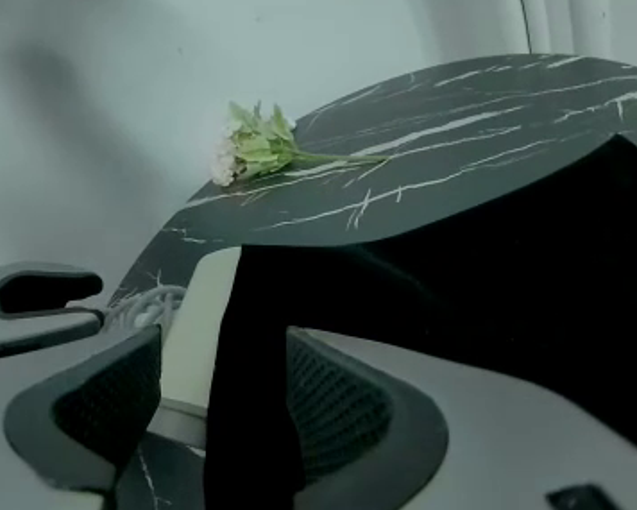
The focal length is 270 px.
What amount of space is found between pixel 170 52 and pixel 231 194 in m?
0.265

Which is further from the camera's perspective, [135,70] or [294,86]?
[294,86]

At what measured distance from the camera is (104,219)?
345 mm

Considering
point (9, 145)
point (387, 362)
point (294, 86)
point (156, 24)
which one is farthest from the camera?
point (294, 86)

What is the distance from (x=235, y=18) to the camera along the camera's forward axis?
35.4 centimetres

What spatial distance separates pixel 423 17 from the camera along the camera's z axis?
642mm

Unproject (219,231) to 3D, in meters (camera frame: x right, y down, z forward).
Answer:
(-0.123, -0.027, 0.324)

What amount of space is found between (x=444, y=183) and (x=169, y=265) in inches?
12.57

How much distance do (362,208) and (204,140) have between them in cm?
31.6

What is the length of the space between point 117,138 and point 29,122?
145 millimetres

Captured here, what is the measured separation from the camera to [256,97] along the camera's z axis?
440 mm

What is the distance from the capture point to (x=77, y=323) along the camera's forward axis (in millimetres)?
144

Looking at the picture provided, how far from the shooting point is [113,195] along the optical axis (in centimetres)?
34.3

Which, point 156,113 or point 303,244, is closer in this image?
point 303,244

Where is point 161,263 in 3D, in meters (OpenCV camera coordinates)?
(-0.202, 0.018, 0.317)

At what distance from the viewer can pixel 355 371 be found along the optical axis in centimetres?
7.9

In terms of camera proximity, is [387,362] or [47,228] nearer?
[387,362]

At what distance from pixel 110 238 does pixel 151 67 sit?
11.99 inches

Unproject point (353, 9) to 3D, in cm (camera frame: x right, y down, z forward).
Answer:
(12.6, -54.6, 49.5)

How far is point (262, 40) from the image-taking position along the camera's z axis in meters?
0.401

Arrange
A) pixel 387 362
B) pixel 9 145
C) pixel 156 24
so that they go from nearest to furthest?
1. pixel 387 362
2. pixel 9 145
3. pixel 156 24

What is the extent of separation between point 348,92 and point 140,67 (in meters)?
0.447

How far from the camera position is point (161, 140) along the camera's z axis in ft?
1.192
